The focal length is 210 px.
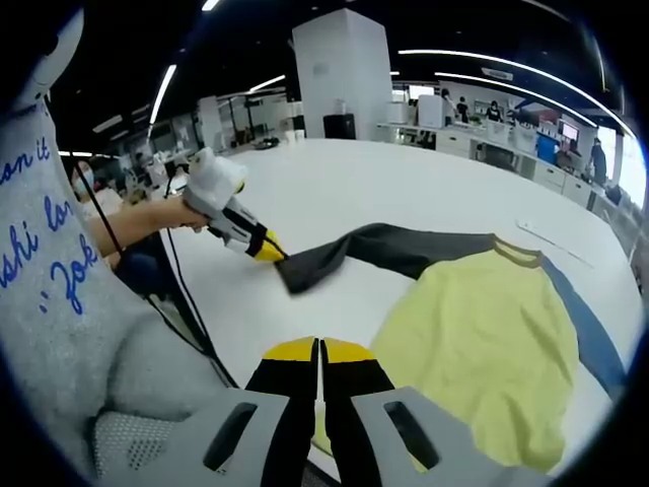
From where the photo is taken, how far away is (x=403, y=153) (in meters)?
0.874

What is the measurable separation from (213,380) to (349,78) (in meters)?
2.994

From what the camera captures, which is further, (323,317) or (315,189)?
(315,189)

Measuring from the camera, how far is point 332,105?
2473mm

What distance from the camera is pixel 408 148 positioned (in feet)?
3.196

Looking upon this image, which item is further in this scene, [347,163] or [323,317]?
[347,163]

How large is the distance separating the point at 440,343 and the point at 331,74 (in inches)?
122.48

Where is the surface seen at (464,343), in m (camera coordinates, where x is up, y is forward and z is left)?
(-0.114, 0.186, -0.167)

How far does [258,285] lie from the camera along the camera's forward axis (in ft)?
1.028

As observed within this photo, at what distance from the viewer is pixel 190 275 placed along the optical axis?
34.8cm

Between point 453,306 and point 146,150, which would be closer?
point 453,306

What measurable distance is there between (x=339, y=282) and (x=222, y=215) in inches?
7.55

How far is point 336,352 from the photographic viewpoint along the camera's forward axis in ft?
0.312

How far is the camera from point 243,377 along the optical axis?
0.195 m

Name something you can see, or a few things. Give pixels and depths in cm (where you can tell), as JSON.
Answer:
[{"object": "white table", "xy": [385, 183], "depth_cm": 59.0}, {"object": "garment", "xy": [477, 325], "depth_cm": 20.0}, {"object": "blue strip", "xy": [583, 335]}]

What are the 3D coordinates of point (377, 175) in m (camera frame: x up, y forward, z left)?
(0.223, 0.650, -0.185)

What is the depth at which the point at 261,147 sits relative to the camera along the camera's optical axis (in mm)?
1348

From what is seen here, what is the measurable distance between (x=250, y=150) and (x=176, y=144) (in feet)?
14.914
